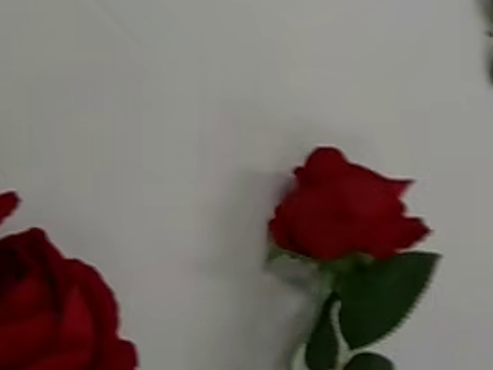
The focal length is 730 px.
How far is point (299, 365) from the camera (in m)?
0.443
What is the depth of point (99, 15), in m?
0.400
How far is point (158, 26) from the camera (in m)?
0.421
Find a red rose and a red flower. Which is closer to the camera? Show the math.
Red rose: at (32, 324), depth ~ 28.6 cm
Red flower: at (328, 204), depth ~ 40.8 cm
Depths: 28.6 < 40.8
Closer: red rose
